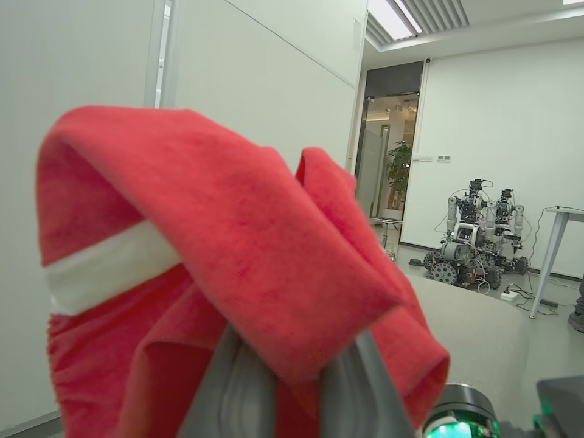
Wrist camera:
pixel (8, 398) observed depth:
615 mm.
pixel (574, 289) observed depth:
2708 mm.
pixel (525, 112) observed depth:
3279 mm.
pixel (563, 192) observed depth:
3057 mm.
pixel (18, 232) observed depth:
591 mm.
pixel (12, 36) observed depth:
520 mm.
